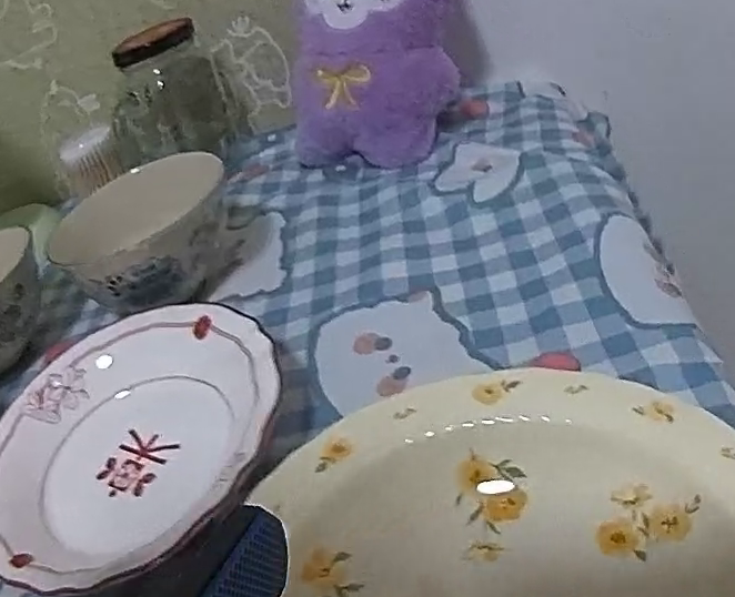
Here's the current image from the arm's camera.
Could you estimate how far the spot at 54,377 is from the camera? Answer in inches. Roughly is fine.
Its depth is about 14 in.
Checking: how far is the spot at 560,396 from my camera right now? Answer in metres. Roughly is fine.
Somewhere near 0.25 m.
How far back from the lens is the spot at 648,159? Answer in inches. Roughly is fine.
It's 25 in away.
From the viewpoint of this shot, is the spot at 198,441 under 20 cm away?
no
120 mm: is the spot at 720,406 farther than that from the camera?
yes
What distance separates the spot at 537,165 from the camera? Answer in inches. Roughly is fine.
Depth: 17 in.
